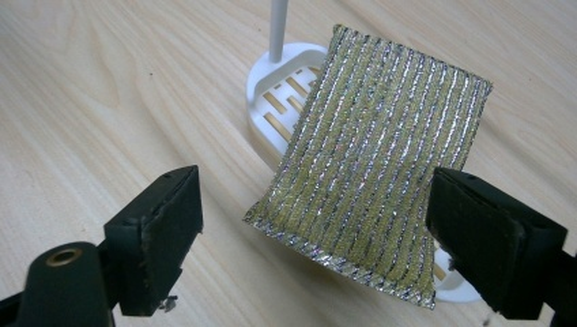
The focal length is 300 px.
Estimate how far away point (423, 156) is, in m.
0.143
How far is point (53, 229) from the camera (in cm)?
15.6
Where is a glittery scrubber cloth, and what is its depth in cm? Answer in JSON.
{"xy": [387, 126], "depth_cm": 14.6}
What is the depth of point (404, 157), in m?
0.142
